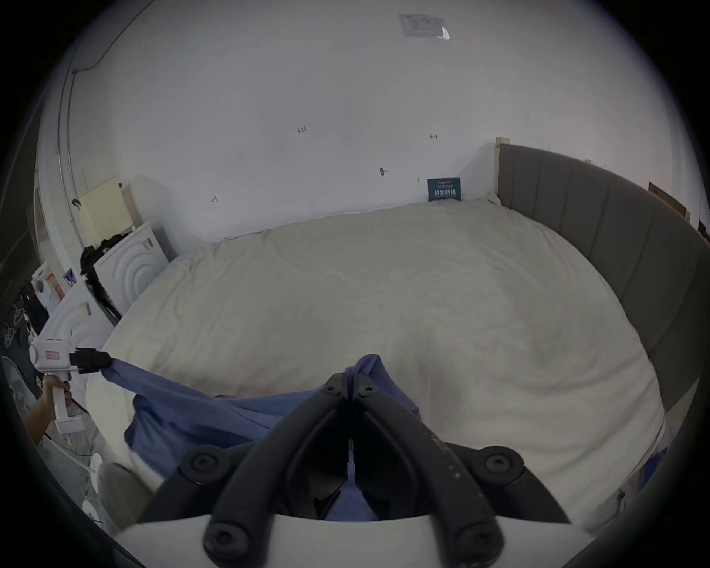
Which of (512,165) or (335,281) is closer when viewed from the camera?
(335,281)

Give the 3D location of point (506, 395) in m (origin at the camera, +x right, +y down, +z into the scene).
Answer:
(0.229, 0.169, 0.236)

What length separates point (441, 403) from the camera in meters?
0.261

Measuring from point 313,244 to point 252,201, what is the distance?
600mm

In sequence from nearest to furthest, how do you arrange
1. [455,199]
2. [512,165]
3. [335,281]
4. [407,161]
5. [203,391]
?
[203,391]
[335,281]
[512,165]
[407,161]
[455,199]

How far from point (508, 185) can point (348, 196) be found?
0.779 metres

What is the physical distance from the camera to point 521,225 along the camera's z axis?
0.585 meters

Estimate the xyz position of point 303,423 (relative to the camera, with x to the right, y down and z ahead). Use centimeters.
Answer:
(-1.9, 5.0, 6.4)

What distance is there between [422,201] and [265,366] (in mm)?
1015

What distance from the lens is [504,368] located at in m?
0.271

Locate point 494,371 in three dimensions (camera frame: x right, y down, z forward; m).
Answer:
(0.224, 0.141, 0.272)

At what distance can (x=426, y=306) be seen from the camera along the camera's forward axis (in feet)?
1.366

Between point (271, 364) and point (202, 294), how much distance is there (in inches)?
18.65

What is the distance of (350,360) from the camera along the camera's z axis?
35.2 cm

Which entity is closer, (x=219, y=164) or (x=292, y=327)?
(x=292, y=327)

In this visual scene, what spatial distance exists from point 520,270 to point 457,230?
0.907ft

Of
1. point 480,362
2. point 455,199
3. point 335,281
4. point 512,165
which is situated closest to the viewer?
point 480,362

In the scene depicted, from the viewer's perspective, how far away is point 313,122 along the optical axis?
78.5 centimetres

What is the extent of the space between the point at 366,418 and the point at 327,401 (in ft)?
0.059

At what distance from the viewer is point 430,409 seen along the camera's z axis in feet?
0.847

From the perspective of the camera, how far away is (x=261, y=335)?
43.1cm

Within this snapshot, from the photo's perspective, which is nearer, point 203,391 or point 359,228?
point 203,391

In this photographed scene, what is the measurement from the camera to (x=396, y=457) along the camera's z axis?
0.171ft
